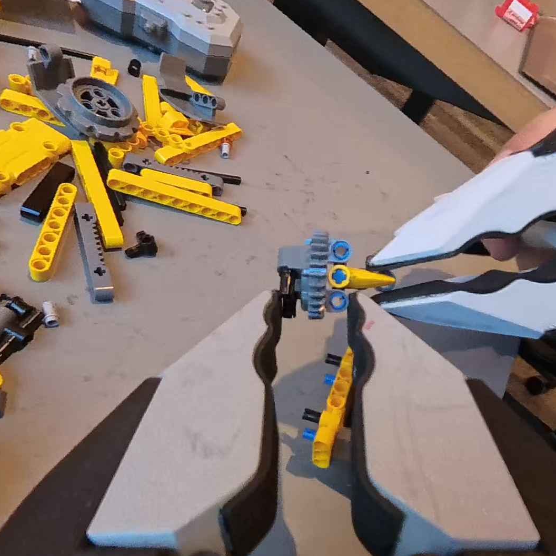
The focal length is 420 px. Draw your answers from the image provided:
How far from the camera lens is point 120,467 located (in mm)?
73

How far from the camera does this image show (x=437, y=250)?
0.450 ft

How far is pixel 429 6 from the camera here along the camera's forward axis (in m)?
0.394

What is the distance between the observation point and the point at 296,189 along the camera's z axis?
0.306 metres

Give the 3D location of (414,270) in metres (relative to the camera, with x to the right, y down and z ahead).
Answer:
(0.094, -0.002, 0.283)

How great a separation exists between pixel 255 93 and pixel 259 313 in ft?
0.938

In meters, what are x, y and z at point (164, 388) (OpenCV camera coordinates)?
(-0.024, 0.025, 0.092)

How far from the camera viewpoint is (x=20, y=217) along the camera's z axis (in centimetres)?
21.5

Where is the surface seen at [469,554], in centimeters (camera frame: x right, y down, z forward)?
(2.8, 4.1, 5.4)

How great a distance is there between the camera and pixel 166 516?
6.3cm

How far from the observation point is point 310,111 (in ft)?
1.236

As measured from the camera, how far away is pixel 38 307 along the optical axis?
19.0cm

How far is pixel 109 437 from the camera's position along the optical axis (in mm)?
79
